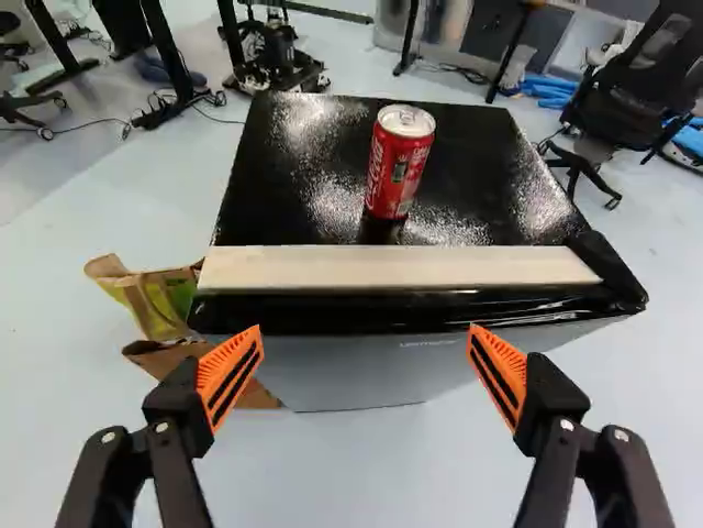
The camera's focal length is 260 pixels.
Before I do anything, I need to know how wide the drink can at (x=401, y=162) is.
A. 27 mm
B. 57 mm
B.
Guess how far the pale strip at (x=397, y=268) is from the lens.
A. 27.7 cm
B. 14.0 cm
A.
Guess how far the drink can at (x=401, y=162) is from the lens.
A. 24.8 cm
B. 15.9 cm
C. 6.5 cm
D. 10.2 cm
A.
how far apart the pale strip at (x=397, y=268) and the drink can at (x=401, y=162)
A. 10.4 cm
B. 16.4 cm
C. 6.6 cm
A.
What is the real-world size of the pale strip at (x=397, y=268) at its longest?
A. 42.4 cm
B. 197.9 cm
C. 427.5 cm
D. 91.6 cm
A.
